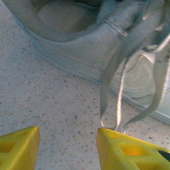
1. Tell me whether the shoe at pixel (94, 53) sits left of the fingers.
no
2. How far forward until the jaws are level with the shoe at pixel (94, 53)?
It's 1.2in.
